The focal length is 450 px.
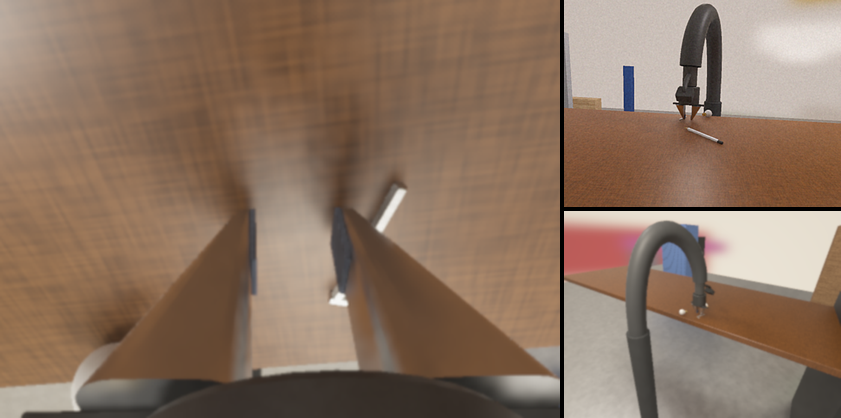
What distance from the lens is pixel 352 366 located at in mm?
2140

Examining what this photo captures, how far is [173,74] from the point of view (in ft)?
0.304

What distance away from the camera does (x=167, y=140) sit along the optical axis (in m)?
0.105

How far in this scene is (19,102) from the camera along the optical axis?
95 mm
